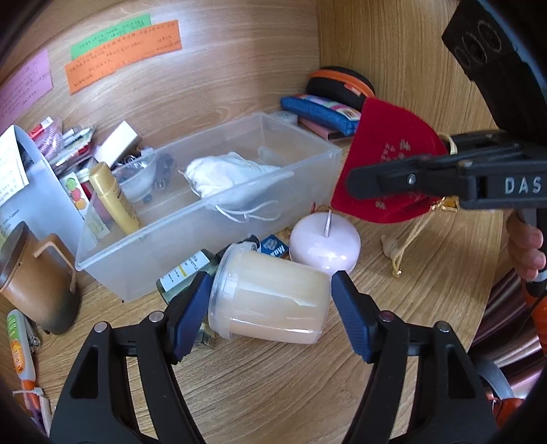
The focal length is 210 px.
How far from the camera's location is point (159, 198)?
0.28 metres

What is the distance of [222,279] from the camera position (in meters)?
0.11

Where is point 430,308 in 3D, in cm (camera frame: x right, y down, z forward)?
(14.1, 7.9, 13.7)

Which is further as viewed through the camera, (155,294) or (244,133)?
(244,133)

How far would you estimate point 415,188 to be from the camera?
87 mm

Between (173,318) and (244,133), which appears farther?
(244,133)

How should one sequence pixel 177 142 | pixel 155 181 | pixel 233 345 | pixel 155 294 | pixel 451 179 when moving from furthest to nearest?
pixel 155 181, pixel 177 142, pixel 155 294, pixel 233 345, pixel 451 179

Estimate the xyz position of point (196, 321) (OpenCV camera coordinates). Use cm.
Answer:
(-3.6, 4.7, 8.5)

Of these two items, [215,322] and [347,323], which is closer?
[347,323]

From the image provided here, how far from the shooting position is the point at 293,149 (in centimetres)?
24.8

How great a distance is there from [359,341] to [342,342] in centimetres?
7.9

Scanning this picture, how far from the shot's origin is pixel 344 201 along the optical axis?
12.5cm

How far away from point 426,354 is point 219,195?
15.4 cm

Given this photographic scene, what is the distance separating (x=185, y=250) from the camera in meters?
0.16

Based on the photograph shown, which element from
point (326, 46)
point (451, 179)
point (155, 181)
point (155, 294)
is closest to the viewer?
point (451, 179)

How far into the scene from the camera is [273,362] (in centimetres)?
12.9

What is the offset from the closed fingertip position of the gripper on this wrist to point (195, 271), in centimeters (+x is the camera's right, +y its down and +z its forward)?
(-5.7, 0.2, 1.4)

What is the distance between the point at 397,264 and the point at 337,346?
98 millimetres

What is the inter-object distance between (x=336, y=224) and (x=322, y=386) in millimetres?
128

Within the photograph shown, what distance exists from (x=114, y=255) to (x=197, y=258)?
6.8cm

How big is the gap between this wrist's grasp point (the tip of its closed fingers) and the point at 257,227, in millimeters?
72

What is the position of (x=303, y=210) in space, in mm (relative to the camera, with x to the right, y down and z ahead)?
(30, -12, 215)

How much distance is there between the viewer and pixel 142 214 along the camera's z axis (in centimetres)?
25.7

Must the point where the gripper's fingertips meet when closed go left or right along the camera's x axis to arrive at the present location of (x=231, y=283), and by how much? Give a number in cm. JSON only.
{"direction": "left", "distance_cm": 2.2}

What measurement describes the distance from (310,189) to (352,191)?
0.08m

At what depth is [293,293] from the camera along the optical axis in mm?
111

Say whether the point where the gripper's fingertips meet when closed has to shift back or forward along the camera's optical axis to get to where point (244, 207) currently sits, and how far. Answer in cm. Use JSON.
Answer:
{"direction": "forward", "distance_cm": 3.7}
